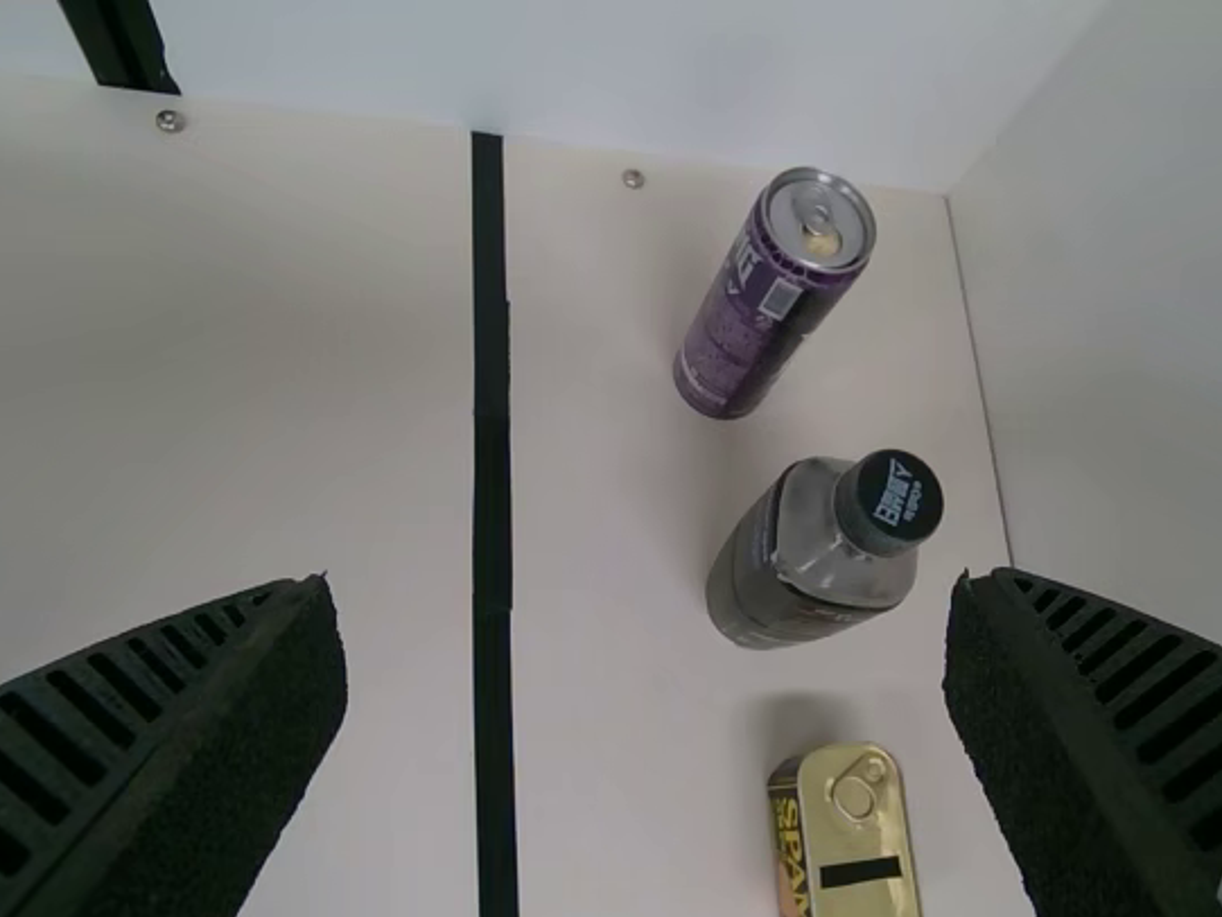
Prompt: Would the bottle at (821,559) mostly fit inside a crop of the image's right half?
Response: Yes.

Prompt: The bottle at (821,559) should sit in the middle of the final image. Adding canvas is not allowed, only trimming: which side, left or right?
Response: Left.

